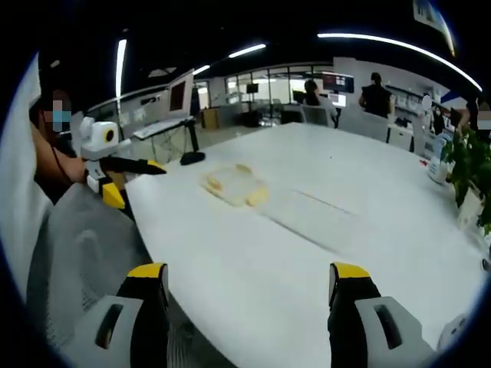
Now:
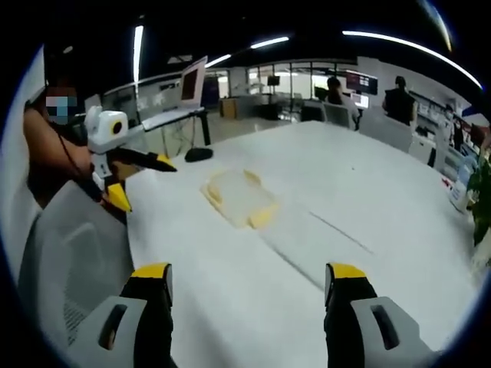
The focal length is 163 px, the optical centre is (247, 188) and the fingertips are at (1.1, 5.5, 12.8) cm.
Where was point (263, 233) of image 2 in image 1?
[260, 209]
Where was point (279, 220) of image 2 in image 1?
[272, 198]
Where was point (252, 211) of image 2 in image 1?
[249, 194]
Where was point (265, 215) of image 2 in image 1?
[261, 196]
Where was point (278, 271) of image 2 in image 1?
[278, 234]
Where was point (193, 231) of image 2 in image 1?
[199, 215]
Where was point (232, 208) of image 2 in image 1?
[230, 193]
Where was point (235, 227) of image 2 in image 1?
[234, 207]
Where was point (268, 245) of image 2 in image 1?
[266, 217]
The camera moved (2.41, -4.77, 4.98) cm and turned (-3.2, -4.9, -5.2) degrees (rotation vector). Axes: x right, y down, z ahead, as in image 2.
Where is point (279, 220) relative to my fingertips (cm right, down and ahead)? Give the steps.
Match in image 1: (272, 198)
Lens distortion: small
Corrected for the turn = (272, 198) rotated by (3.2, 4.9, 5.2) degrees = (286, 192)
Parallax in y = 192 − 220 = -28 px
Pixels from centre = 192 − 188 = 4 px
Depth = (focal length × move down − pixels from centre × move ahead) ÷ parallax = (163 × (-4.77) − 4 × 4.98) ÷ (-28) = (-777.51 − 19.92) ÷ (-28) = -797.43 ÷ (-28) = 28.5 cm
Right of the camera = (x − centre x) × depth ÷ focal length = (279 − 247) × 28.5 ÷ 163 = 5.6 cm
Down from the camera = (y − centre y) × depth ÷ focal length = (220 − 188) × 28.5 ÷ 163 = 5.6 cm
Offset = (right, down, depth) − fingertips = (5.6, 5.6, 28.5) − (1.1, 5.5, 12.8) = (4.5, 0.1, 15.7) cm
Between the fingers? no
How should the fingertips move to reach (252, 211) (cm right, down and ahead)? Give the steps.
Match in image 1: (249, 194)
Lens distortion: small
Corrected for the turn = (249, 194) rotated by (3.2, 4.9, 5.2) degrees = (263, 186)
Parallax in y = 186 − 211 = -25 px
Pixels from centre = 186 − 188 = -2 px
Depth = (focal length × move down − pixels from centre × move ahead) ÷ parallax = (163 × (-4.77) − (-2) × 4.98) ÷ (-25) = (-777.51 − (-9.96)) ÷ (-25) = -767.55 ÷ (-25) = 30.7 cm
Right of the camera ≈ 0.9 cm
Down from the camera ≈ 4.5 cm
Offset = (right, down, depth) − fingertips = (0.9, 4.5, 30.7) − (1.1, 5.5, 12.8) = (-0.2, -1.0, 17.9) cm
Between the fingers? no
